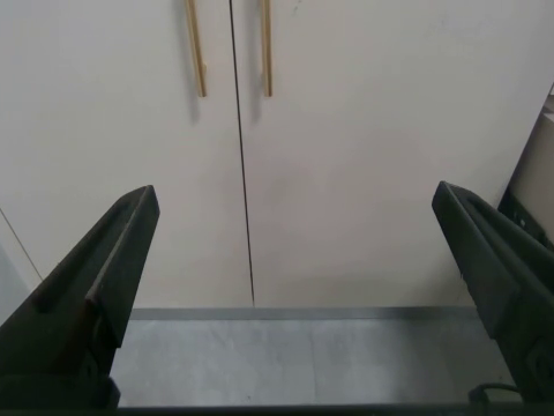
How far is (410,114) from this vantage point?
513 millimetres

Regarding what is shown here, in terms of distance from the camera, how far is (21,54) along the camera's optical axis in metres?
0.461

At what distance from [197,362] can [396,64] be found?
2.221 ft

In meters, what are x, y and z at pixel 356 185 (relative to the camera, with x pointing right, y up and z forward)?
(0.119, 0.034, 0.583)

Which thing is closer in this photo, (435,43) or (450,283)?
(435,43)

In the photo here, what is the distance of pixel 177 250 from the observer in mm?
666

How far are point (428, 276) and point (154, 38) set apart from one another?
1.980 ft

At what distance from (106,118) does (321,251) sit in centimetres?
40.0

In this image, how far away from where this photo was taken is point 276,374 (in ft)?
2.536

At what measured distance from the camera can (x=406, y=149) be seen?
54.6 centimetres

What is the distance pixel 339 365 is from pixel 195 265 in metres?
0.372

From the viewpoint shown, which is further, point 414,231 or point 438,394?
point 438,394

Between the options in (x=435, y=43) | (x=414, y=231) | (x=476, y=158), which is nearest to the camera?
(x=435, y=43)

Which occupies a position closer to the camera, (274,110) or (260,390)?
(274,110)

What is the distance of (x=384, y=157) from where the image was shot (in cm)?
55.3

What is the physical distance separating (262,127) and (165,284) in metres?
0.381

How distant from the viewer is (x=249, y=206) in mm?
607

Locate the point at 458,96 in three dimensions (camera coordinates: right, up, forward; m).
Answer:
(0.236, 0.145, 0.499)

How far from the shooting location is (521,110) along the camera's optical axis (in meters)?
0.511

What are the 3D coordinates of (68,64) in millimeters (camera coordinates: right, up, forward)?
(-262, 180, 468)

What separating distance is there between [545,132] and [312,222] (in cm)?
35.5

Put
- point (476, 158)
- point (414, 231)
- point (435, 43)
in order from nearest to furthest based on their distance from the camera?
1. point (435, 43)
2. point (476, 158)
3. point (414, 231)

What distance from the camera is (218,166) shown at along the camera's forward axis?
22.12 inches
